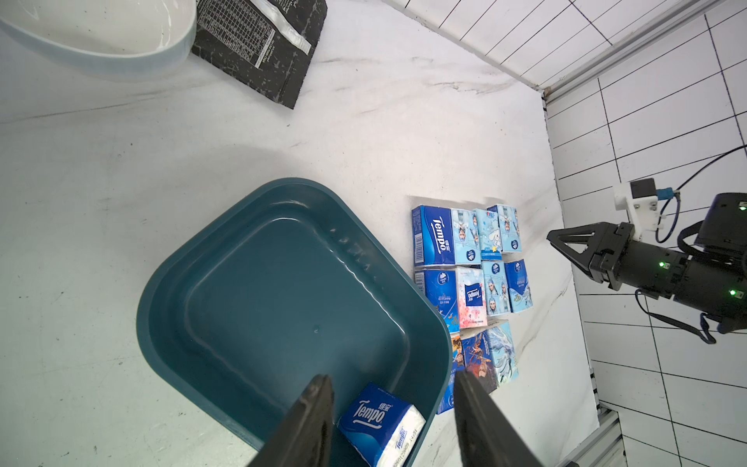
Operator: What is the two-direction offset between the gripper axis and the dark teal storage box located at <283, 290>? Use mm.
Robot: Left: 99 mm, then down: 71 mm.
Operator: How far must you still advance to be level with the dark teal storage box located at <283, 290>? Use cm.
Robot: Approximately 14.0 cm.
